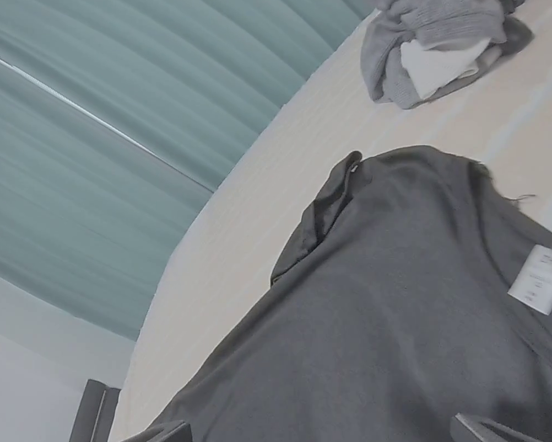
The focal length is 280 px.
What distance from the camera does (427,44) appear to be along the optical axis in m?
0.254

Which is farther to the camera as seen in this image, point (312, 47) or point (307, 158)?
point (312, 47)

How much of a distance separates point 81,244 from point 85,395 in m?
1.112

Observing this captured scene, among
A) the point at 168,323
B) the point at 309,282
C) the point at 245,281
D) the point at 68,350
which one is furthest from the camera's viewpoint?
the point at 68,350

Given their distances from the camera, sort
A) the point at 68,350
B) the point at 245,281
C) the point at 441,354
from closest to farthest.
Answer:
the point at 441,354 < the point at 245,281 < the point at 68,350

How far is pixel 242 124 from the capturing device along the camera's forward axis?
5.049ft

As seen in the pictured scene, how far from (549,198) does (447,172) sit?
0.240ft

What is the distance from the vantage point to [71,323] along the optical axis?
6.686ft

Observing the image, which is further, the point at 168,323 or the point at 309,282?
the point at 168,323

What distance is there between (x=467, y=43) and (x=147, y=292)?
2300 mm

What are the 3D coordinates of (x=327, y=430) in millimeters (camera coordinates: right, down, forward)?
(31, 133, 150)

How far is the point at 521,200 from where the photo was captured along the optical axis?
5.47 inches

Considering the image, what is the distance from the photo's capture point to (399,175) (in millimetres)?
229

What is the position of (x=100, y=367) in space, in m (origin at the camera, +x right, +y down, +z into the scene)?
(-1.464, 1.095, 1.937)

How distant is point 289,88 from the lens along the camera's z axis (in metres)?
1.454

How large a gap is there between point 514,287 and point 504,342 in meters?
0.030

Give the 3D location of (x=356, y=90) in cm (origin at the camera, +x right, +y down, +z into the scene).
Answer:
(14.3, -24.8, 51.3)

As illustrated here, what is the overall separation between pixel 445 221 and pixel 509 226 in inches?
1.63

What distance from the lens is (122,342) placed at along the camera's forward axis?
2.211m

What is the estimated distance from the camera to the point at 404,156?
0.234 metres

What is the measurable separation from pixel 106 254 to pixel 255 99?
141.9 cm

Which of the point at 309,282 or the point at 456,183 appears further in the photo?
the point at 309,282

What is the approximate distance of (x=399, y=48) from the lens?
12.71 inches
